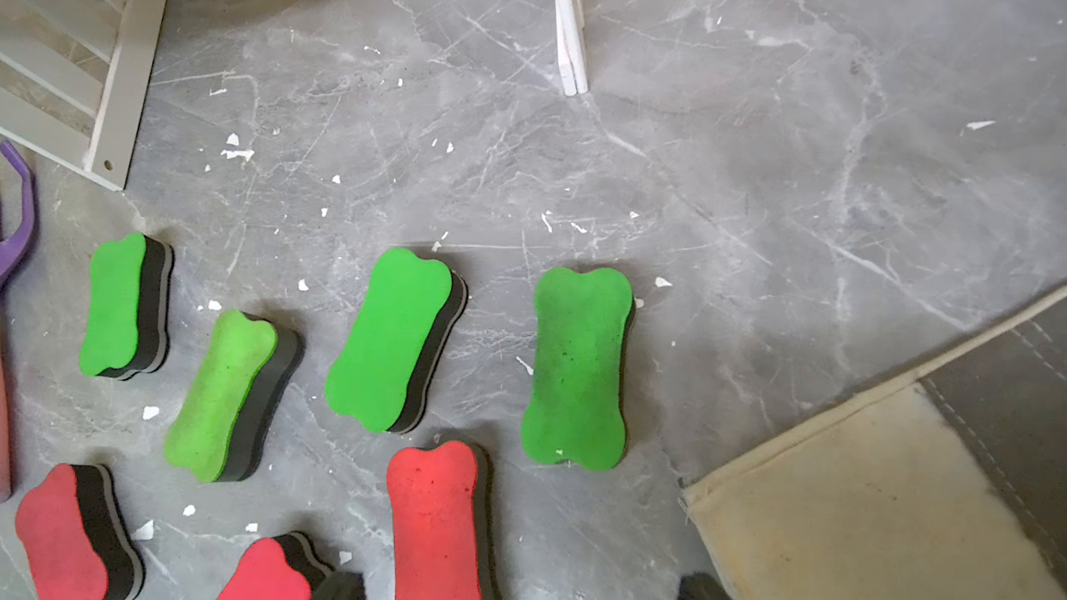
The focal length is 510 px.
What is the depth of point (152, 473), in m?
0.256
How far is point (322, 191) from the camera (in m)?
0.273
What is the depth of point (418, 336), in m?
0.214
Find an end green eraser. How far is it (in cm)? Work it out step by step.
Position in the image: (126, 343)
Edges: (120, 378), (136, 233)
Apparent span = √((136 − 120)² + (378 − 233)²) = 146 px
Real span ≈ 7.3 cm
Distance = focal length × real span / apparent span = 510 × 7.3 / 146 = 25.5 cm
